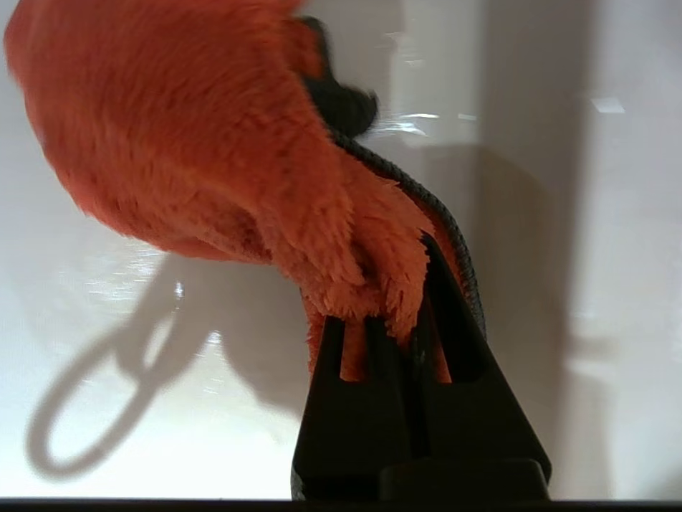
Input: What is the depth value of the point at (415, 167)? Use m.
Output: 0.183 meters
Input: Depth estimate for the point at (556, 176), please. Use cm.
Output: 20.1 centimeters
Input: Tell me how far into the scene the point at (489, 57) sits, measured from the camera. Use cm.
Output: 18.1 centimeters
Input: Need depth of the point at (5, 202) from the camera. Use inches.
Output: 6.0 inches
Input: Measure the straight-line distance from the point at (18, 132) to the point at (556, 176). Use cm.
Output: 20.6 centimeters
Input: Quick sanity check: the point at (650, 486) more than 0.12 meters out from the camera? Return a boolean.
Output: true
